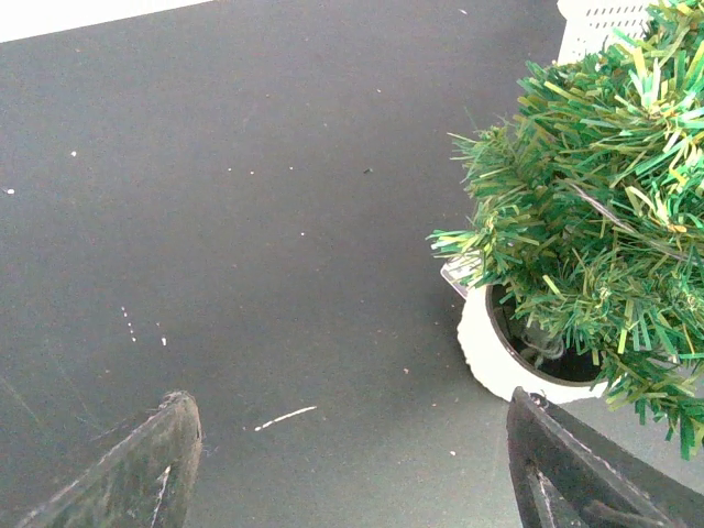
need distance pixel (490, 91) to pixel (561, 190)
Use centimeters. -> 36.0
What's the range from the camera to pixel (490, 91) in centimeters? -> 50.0
If I'm looking through this camera, how far away is pixel (363, 428) in centimeters? -> 29.1
Along the viewing direction, how far away is pixel (506, 78) in centimeters? -> 51.8
what is distance of pixel (76, 24) to the camera
Use centimeters. -> 46.6
Please determine whether pixel (29, 387) is closer to the camera than pixel (499, 77). (yes/no) -> yes
